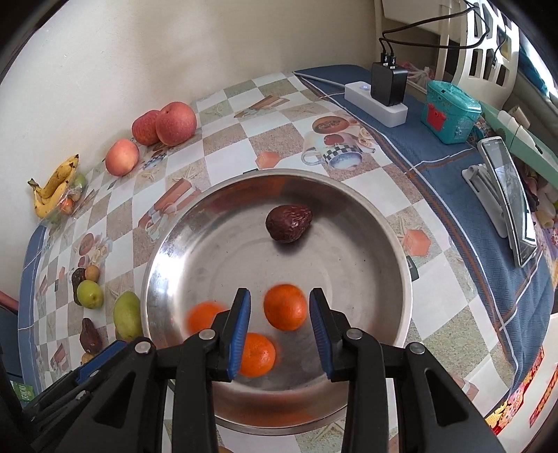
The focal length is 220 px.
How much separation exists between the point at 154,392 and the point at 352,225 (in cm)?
18.8

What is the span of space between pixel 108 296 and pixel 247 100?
413 mm

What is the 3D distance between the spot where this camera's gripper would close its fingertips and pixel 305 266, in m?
0.070

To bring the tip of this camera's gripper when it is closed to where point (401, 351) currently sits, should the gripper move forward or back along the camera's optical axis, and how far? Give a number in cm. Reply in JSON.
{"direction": "back", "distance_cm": 6.0}

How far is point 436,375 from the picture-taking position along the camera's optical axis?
0.156ft

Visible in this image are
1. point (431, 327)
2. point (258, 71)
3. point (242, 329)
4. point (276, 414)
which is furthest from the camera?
point (258, 71)

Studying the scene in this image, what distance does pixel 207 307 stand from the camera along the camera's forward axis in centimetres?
16.6

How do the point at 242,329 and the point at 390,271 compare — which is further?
the point at 390,271

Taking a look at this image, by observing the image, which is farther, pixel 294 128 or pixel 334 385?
pixel 294 128

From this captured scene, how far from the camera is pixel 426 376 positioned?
2.00 inches

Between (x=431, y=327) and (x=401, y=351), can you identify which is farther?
(x=431, y=327)

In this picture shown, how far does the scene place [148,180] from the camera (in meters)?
0.285

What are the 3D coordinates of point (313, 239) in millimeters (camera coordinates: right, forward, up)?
(34, 202, 0)

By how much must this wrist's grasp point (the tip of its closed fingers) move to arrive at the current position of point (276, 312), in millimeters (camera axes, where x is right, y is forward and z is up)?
(-2, 7, -12)

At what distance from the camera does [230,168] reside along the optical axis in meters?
0.259

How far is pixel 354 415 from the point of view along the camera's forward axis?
41 millimetres

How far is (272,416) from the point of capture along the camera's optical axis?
4.70 inches

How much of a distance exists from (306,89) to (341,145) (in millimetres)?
200

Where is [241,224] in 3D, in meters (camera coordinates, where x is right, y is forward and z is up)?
(-0.039, 0.224, 0.015)

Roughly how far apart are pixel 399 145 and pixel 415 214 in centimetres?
10.4

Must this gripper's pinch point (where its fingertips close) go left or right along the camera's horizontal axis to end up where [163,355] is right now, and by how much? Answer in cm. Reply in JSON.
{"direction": "left", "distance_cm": 4.7}

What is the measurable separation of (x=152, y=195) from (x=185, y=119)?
138 millimetres

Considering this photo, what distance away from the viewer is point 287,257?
0.200 metres

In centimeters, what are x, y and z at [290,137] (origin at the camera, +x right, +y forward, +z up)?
(1.7, 26.4, 13.6)

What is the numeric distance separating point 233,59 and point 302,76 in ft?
0.532

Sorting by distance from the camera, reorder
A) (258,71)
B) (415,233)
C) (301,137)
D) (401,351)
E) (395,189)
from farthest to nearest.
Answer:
(258,71)
(301,137)
(395,189)
(415,233)
(401,351)

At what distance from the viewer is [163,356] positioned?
0.067 m
